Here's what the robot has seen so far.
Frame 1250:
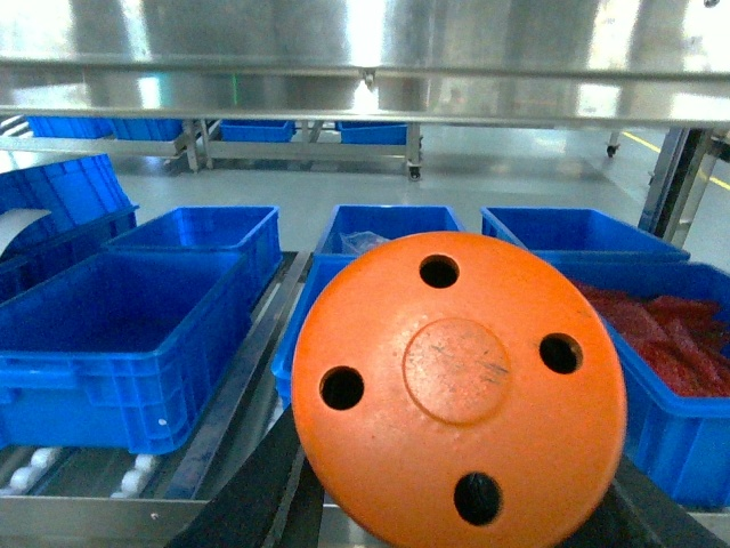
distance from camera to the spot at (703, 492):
573 mm
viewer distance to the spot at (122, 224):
1308 mm
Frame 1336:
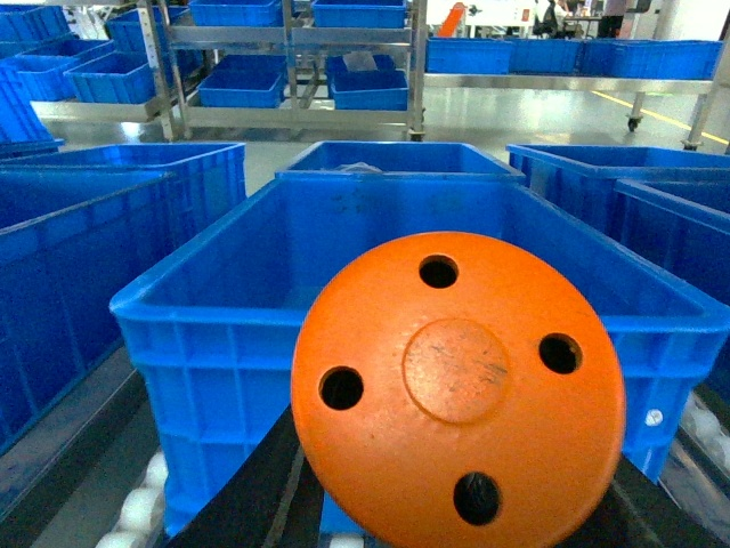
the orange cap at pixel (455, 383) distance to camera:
63 mm
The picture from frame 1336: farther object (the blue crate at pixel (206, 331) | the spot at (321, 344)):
the blue crate at pixel (206, 331)
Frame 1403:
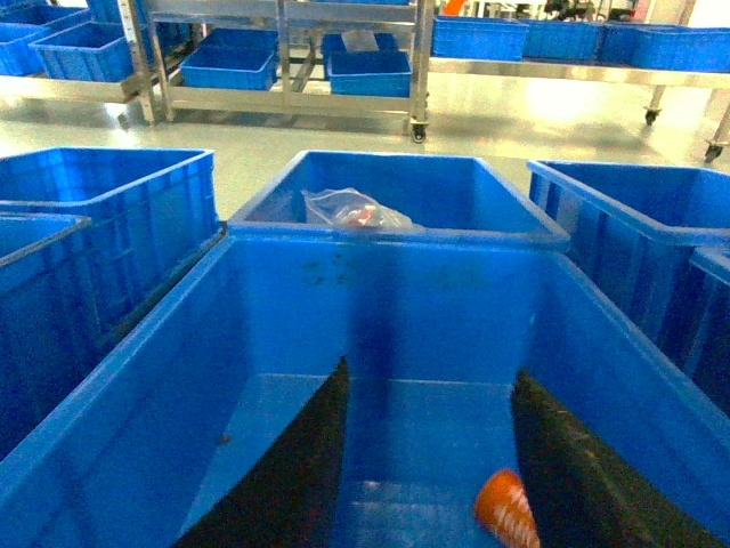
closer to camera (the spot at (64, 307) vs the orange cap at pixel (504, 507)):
the orange cap at pixel (504, 507)
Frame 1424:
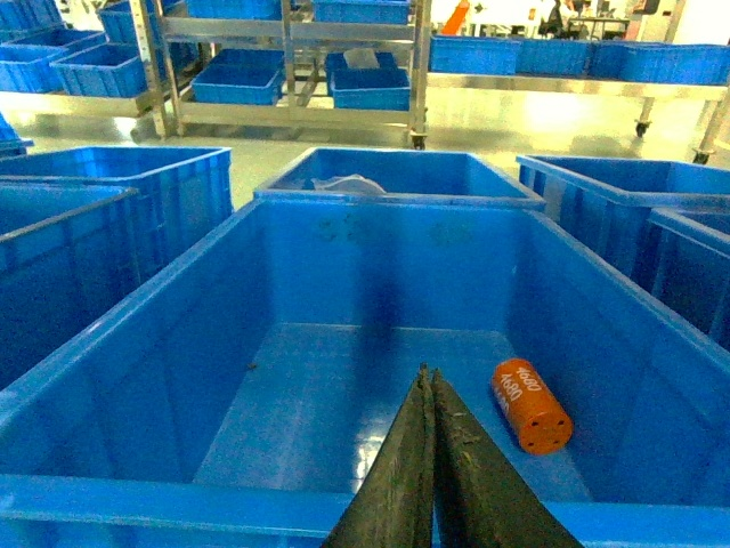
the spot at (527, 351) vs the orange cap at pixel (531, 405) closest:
the orange cap at pixel (531, 405)
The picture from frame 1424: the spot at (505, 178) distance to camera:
691 mm
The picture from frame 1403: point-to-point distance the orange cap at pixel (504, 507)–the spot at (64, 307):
432 mm
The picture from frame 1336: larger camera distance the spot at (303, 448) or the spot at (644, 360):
the spot at (644, 360)
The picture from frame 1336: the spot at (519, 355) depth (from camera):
64 mm
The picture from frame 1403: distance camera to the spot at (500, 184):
701 mm
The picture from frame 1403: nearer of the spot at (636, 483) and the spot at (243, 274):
the spot at (636, 483)
